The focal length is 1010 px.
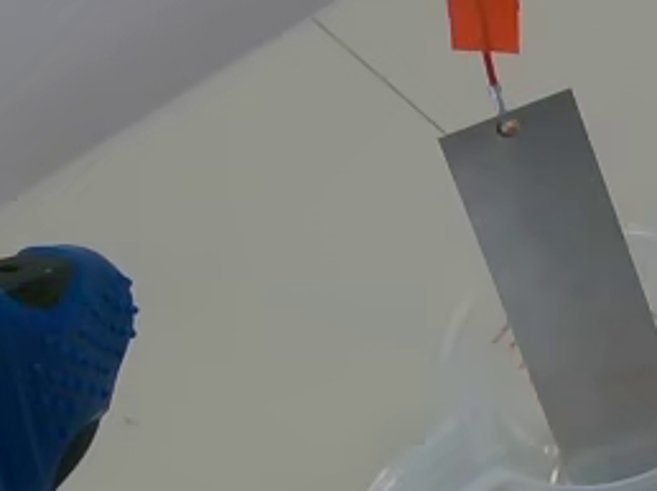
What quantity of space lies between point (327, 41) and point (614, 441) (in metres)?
0.341

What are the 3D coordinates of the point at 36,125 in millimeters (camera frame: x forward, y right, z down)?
(738, -206, -85)

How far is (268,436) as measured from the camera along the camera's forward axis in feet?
1.370

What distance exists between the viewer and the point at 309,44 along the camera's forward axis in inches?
23.65

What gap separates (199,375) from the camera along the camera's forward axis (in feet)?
1.489

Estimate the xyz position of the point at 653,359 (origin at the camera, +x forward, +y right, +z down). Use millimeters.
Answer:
(316, 105, 37)

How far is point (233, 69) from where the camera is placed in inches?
24.05

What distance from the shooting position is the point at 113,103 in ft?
2.478

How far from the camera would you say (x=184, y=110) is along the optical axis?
60.0 cm

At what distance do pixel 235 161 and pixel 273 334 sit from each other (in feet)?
0.426

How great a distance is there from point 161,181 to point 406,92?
142 millimetres

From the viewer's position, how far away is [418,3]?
59.0 cm

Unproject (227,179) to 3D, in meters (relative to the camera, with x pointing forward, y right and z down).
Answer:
(0.542, -0.052, -0.035)

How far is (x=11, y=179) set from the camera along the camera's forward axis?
2.469ft

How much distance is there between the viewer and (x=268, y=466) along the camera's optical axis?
40.6cm
